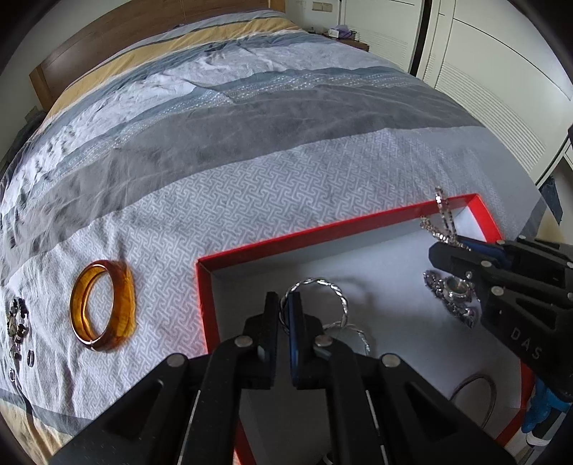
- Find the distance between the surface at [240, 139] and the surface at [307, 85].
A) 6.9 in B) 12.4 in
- A
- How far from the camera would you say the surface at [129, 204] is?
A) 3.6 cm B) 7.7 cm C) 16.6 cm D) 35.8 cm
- C
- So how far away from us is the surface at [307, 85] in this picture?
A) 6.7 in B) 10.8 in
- B
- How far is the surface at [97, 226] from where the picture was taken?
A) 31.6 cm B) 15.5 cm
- B
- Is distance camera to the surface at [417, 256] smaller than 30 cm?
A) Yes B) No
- A
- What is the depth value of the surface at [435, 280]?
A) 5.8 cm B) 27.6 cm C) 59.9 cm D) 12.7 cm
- D
